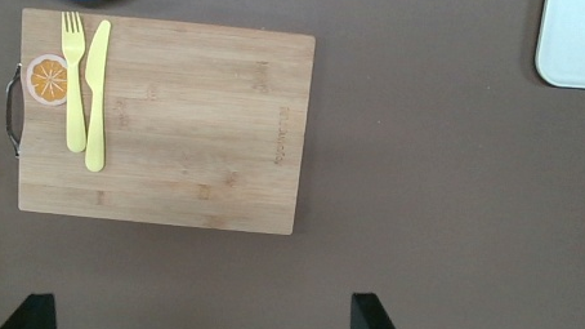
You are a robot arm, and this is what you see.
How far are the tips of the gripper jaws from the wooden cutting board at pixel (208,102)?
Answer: 0.416 m
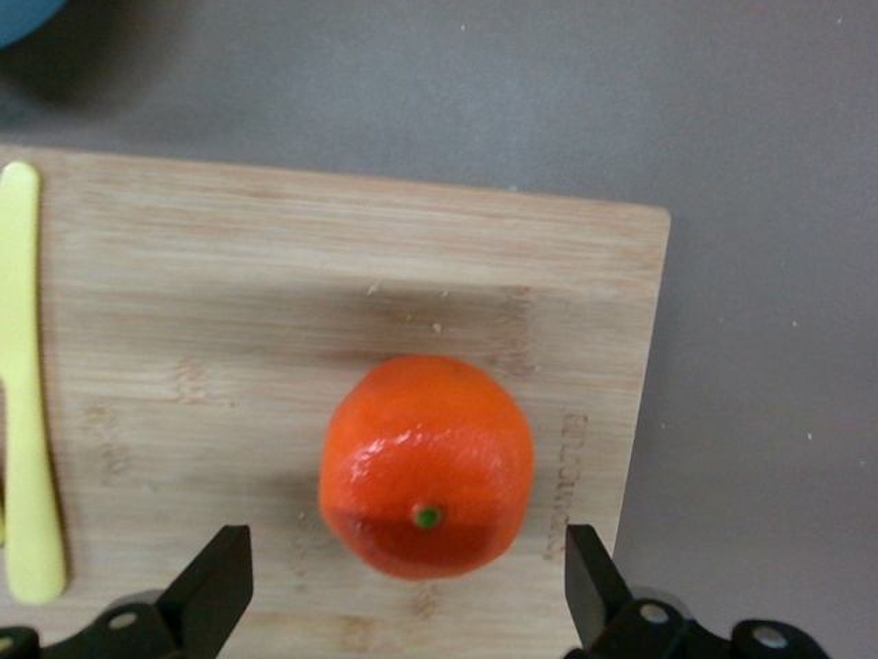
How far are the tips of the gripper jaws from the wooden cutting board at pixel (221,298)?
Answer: 0.111 m
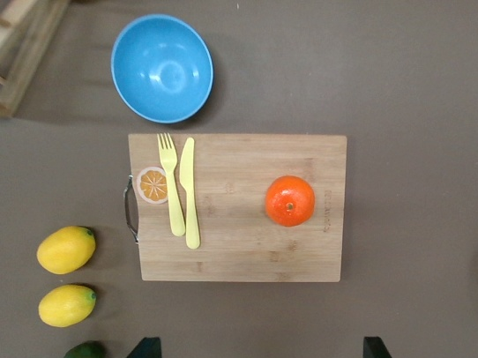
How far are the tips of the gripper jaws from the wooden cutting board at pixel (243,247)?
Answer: 0.394 m
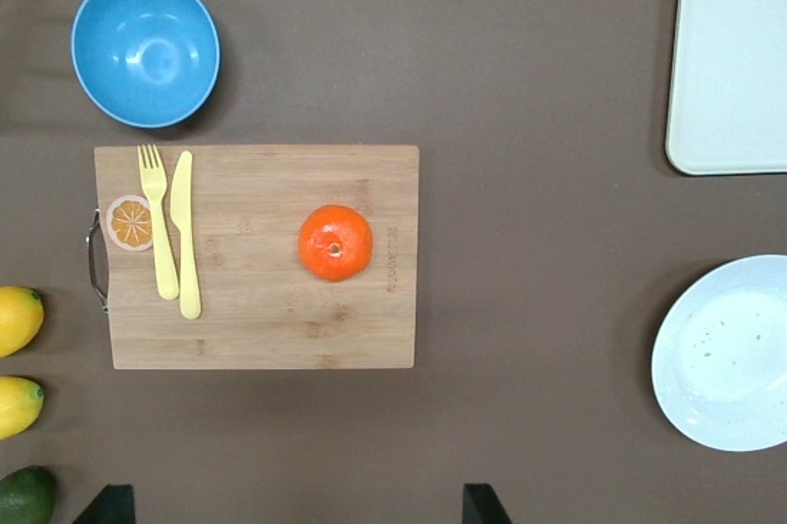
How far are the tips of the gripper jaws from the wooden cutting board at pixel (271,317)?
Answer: 0.437 m
